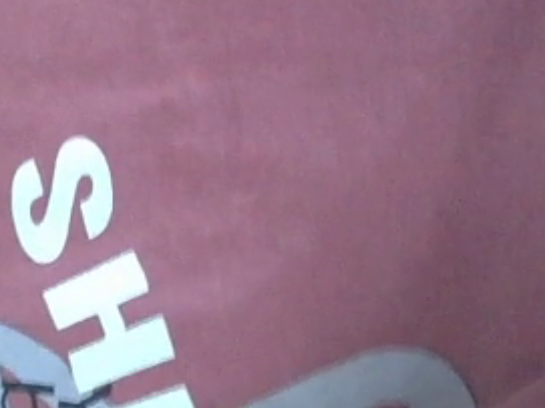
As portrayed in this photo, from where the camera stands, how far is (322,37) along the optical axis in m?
0.17

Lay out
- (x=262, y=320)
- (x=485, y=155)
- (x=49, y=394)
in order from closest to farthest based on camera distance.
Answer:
(x=485, y=155)
(x=262, y=320)
(x=49, y=394)

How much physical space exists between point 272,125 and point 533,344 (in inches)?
2.72

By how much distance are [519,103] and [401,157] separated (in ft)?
0.08

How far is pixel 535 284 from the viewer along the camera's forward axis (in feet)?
0.50

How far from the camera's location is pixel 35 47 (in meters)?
0.20

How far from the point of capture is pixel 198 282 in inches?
7.27

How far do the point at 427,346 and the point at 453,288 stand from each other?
13mm

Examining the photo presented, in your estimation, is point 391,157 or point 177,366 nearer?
point 391,157

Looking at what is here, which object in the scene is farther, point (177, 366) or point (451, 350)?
point (177, 366)

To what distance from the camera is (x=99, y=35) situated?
19.3 centimetres

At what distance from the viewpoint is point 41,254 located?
0.670 feet

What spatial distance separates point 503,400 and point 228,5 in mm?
101

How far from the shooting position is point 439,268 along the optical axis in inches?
6.34

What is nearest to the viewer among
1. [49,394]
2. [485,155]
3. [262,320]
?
[485,155]

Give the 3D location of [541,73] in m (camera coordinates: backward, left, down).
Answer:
(-0.150, -0.050, -0.025)

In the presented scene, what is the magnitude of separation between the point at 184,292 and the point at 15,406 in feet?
0.21

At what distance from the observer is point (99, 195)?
0.20 m

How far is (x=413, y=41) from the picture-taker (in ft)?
0.53

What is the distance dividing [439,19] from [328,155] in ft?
0.12

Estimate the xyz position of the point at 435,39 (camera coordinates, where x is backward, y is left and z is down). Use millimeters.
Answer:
(-158, -32, -33)

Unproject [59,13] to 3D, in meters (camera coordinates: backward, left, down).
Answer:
(-0.197, 0.055, -0.050)
